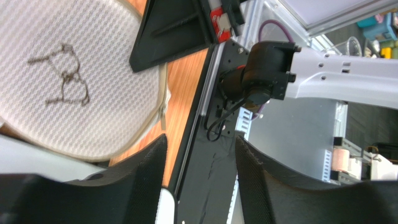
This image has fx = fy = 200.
Q: What's the depth to the dark bra icon at (65, 82) (millimeters)? Use a full sentence.
A: The scene depth at the dark bra icon at (65, 82) is 195mm.
Q: Which way is the dark bra icon at (65, 82) from the gripper, left or right? Use a full sentence.
A: The dark bra icon at (65, 82) is positioned to the gripper's left.
